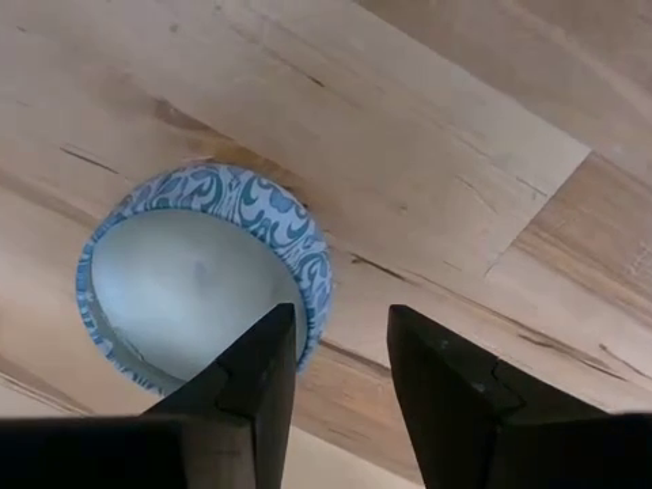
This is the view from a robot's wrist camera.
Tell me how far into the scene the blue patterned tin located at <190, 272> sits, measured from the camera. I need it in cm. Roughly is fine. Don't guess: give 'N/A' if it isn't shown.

11 centimeters

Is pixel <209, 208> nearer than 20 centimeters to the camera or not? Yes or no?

yes

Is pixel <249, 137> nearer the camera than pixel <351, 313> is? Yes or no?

yes

